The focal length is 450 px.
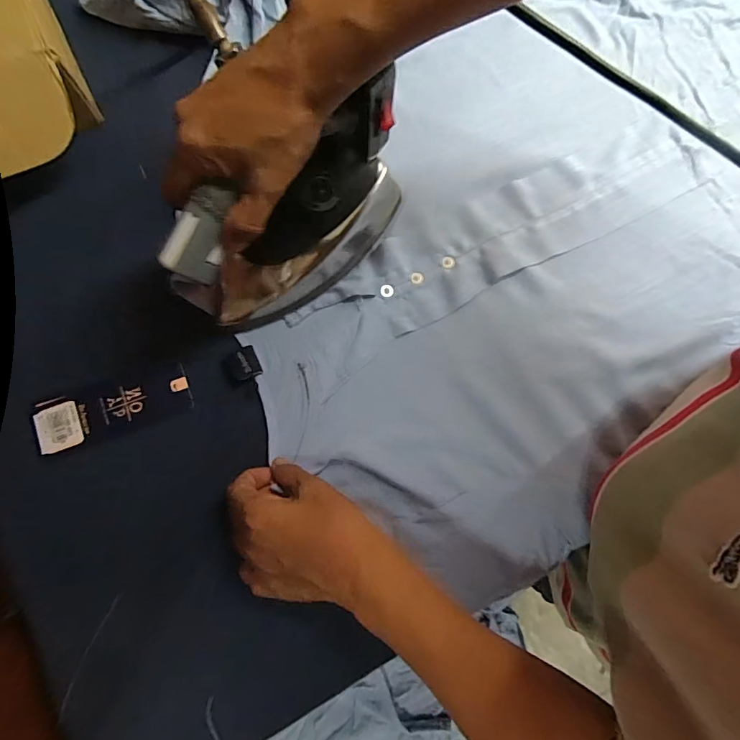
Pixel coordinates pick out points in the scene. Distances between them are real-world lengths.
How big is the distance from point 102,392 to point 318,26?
0.975 feet

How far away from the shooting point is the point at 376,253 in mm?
377

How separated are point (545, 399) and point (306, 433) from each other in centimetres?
19.2

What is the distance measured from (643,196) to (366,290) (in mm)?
259

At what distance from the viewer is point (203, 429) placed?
1.175ft

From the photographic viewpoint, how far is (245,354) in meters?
0.359

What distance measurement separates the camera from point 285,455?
1.132ft

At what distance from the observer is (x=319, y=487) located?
304mm

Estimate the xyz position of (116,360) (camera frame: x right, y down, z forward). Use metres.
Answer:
(-0.201, -0.008, 0.353)

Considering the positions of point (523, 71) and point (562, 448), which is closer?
point (562, 448)

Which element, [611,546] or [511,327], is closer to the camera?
[611,546]

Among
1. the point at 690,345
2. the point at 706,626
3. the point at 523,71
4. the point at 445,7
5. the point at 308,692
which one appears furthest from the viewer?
the point at 523,71

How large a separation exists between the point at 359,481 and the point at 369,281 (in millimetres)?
162

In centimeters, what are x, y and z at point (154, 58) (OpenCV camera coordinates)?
(-20.5, -29.7, 42.6)

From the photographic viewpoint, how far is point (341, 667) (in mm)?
331

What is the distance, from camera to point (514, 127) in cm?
41.2

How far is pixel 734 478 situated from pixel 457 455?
0.180 meters

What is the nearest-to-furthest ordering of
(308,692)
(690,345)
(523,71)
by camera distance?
(308,692)
(690,345)
(523,71)

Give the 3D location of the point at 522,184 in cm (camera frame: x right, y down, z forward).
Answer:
(13.6, -16.5, 39.7)

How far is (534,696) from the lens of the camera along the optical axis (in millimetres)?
233

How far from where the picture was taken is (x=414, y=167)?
1.309ft

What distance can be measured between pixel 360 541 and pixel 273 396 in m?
0.136

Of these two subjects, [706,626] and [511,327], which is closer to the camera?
[706,626]
